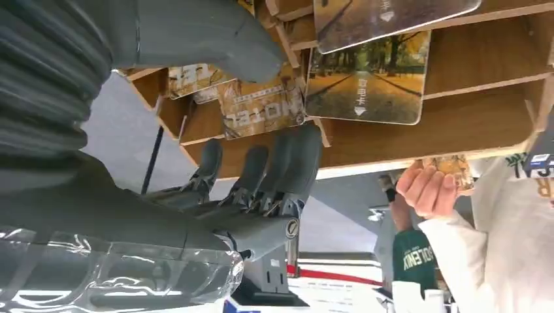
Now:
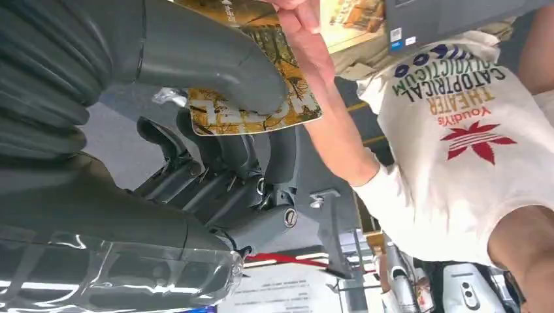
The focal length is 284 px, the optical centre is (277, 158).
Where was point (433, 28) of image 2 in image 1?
out of view
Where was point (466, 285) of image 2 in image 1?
out of view
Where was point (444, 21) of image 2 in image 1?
out of view
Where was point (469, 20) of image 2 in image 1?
out of view
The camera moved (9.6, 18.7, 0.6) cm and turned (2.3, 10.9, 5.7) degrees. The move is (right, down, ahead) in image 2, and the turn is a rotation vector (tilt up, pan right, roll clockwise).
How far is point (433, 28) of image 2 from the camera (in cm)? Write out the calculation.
Match in image 1: out of view, so can't triangulate
Depth ≈ 45.3 cm
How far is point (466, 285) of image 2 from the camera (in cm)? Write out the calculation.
Match in image 1: out of view, so can't triangulate
Depth ≈ 127.8 cm
